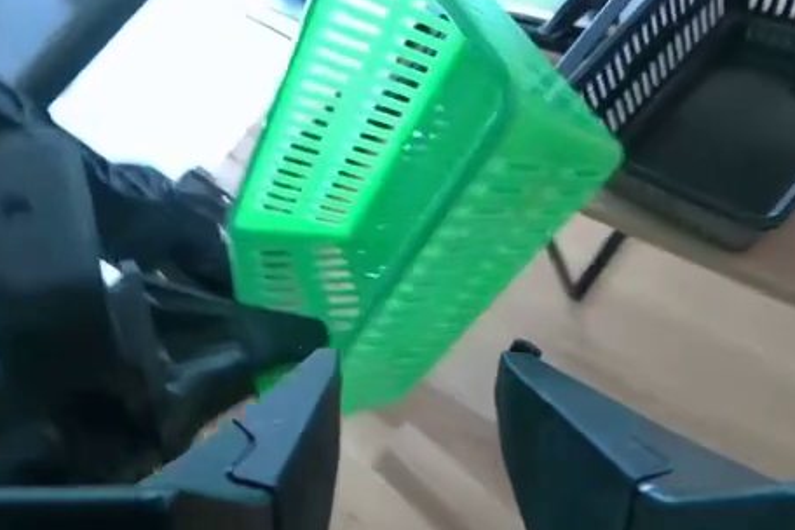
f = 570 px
Retreating from the green basket at pixel (436,150): gripper down or up in the image?
down

Going by the photo, to move the green basket at pixel (436,150) to where the black basket at pixel (747,72) is, would you go right or left?
right

